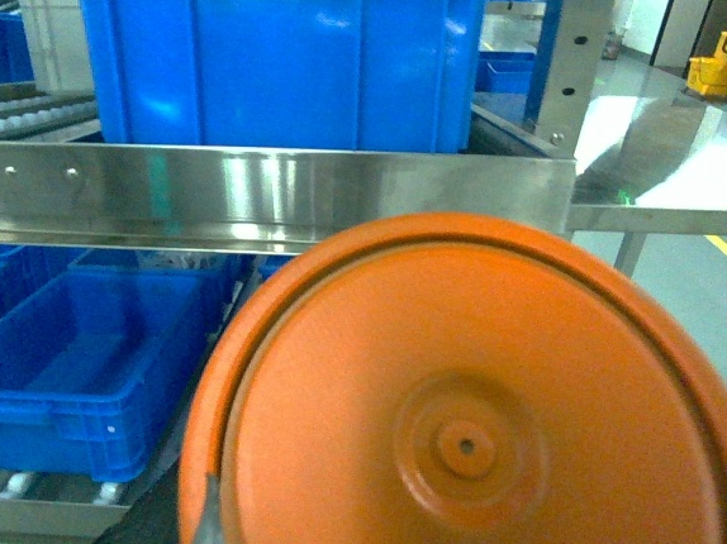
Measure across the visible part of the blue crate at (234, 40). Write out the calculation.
Real size ≈ 32.0 cm
Endpoints: (87, 36), (476, 47)
Size in pixels = √((476 - 87)² + (47 - 36)²) = 389 px
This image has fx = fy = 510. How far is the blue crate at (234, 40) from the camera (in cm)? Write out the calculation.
Depth = focal length · real size / size in pixels = 510 · 32.0 / 389 = 42.0 cm
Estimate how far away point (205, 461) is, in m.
0.108
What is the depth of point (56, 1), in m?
1.031
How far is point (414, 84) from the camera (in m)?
0.419
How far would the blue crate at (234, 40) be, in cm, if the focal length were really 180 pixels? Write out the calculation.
Depth = focal length · real size / size in pixels = 180 · 32.0 / 389 = 14.8 cm
